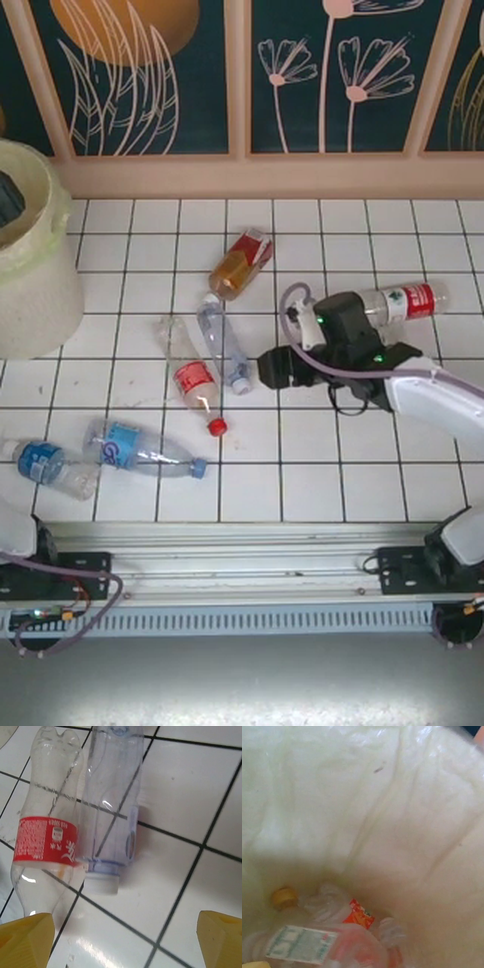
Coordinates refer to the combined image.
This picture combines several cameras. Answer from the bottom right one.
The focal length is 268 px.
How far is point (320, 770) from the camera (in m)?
0.200
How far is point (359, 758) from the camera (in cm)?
19.6
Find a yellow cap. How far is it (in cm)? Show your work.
Pixel: (284, 897)
Endpoints: (281, 888), (286, 908)
Span in pixels = sqrt((286 - 281)**2 + (908 - 888)**2) = 21 px
True span ~ 2.6 cm
Depth = focal length * true span / span in pixels = 268 * 2.6 / 21 = 33.2 cm
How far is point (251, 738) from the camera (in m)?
0.162
